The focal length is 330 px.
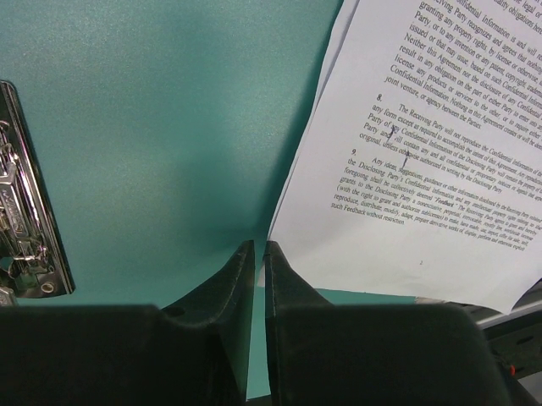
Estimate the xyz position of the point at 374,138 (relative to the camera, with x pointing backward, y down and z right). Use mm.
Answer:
(-160, -32, 49)

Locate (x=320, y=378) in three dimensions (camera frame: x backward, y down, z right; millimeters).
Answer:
(-30, 16, 4)

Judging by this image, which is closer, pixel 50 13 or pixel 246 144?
pixel 50 13

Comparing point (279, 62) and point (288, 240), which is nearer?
point (279, 62)

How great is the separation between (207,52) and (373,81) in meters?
0.073

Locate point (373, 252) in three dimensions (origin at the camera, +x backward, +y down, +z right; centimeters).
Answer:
(-19.4, 2.8, 5.9)

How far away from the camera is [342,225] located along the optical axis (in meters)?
0.180

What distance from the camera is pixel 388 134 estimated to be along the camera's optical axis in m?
0.161

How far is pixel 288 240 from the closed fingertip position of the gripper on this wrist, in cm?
3.2

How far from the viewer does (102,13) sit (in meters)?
0.116

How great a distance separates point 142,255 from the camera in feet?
0.531

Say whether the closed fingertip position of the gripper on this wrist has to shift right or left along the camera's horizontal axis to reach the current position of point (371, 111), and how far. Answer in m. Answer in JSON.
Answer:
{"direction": "right", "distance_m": 0.051}

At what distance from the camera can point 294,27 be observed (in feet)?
0.430

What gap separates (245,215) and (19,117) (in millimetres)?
98

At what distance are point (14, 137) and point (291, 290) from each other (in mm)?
118

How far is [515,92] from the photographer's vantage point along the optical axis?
16.8 centimetres

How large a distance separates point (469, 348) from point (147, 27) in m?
0.135

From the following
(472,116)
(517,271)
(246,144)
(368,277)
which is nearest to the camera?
(246,144)

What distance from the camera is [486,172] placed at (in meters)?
0.187

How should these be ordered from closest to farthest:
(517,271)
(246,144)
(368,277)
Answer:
(246,144) → (368,277) → (517,271)

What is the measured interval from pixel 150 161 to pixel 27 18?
6.2 cm

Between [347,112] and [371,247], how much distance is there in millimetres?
82

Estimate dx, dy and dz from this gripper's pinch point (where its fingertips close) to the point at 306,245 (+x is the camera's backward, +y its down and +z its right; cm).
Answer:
(-3.2, 0.3, 2.4)

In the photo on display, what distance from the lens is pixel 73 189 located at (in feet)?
0.459

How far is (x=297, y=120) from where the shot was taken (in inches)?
5.84

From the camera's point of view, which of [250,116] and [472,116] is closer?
[250,116]

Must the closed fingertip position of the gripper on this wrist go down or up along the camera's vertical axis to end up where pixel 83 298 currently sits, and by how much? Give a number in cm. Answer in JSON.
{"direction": "down", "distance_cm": 2.7}
